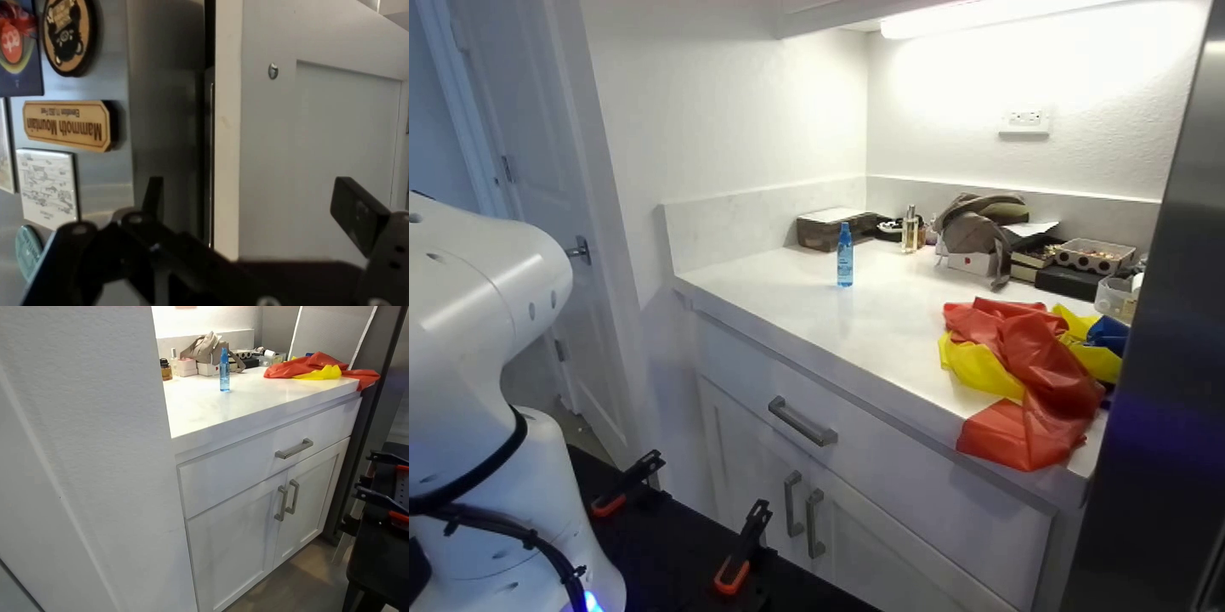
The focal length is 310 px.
1. How far back from the lens is the steel fridge @ column 164, row 105? (Unit: centimetres) Digits only.
19.9
2. Work out how far the white cabinet door @ column 339, row 128 is from the camera's viewpoint. (Unit: centimetres) Digits only.
27.6
3. Let me know the depth of the surface at column 296, row 30. (Unit: centimetres) Digits only.
19.6
4. How much distance separates the camera from the surface at column 64, row 43? (Unit: centimetres) Digits only.
20.2
